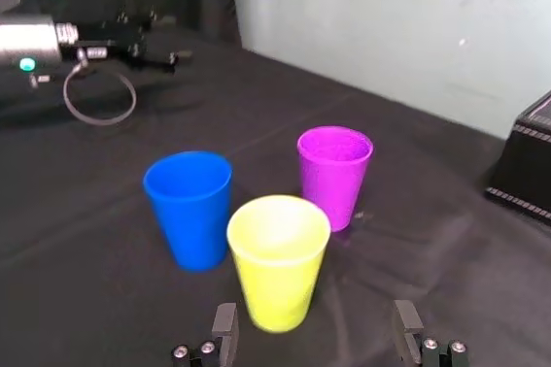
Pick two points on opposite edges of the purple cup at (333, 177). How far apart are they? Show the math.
Actual size ~ 5.4 cm
Opposite edges: (300, 166), (360, 186)
Apparent size = sqrt((360 - 300)**2 + (186 - 166)**2) = 63 px
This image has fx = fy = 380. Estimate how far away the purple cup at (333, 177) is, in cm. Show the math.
Depth = focal length * actual size / apparent size = 380 * 5.4 / 63 = 32.6 cm
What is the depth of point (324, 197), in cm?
32.9
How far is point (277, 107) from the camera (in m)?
0.579
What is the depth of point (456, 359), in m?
0.146
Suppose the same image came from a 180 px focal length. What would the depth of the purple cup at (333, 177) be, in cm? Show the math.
Depth = focal length * actual size / apparent size = 180 * 5.4 / 63 = 15.4 cm
